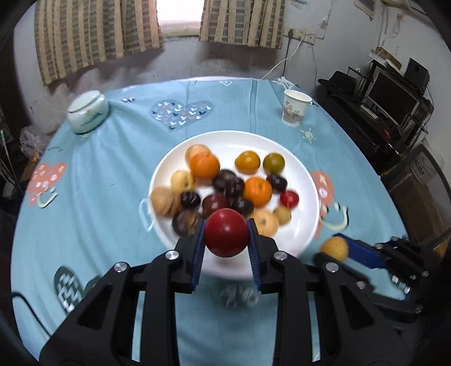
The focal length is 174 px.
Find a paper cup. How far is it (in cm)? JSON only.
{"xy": [295, 108], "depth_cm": 37.0}
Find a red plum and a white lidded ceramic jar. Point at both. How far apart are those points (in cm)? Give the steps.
Red plum: pixel (226, 236), depth ≈ 10.0 cm
White lidded ceramic jar: pixel (88, 113), depth ≈ 32.2 cm
Offset in the image plane ≈ 41.3 cm
Depth offset = 32.2 - 10.0 = 22.2 cm
Total distance = √(offset in the image plane² + depth offset²) = √(41.3² + 22.2²) = 46.9 cm
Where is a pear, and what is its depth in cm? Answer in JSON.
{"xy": [334, 248], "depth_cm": 11.1}
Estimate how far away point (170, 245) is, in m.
0.18
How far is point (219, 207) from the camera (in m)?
0.22
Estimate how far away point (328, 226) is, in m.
0.25
